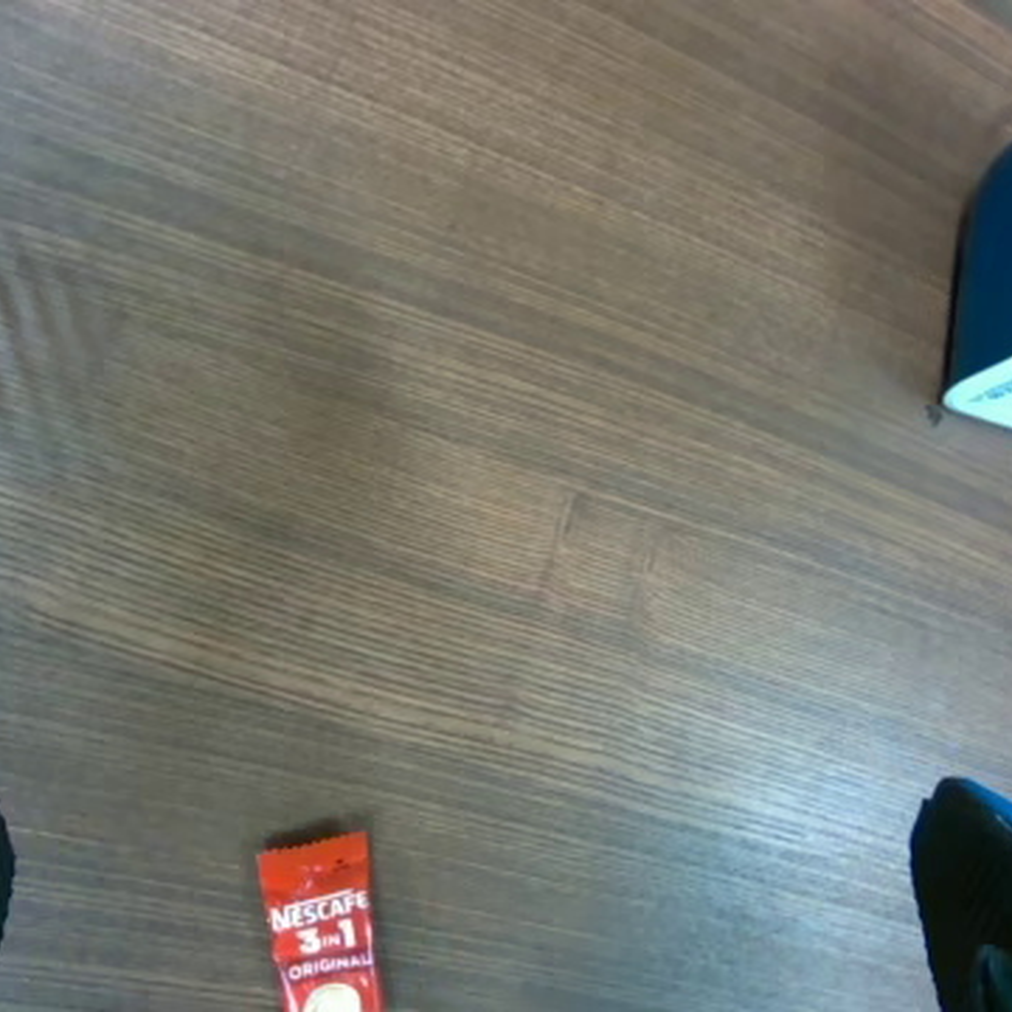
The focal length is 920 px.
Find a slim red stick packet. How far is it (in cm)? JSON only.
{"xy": [316, 875], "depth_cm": 28.5}
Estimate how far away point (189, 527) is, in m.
0.29
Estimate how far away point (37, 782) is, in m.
0.27
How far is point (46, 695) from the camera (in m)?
0.27
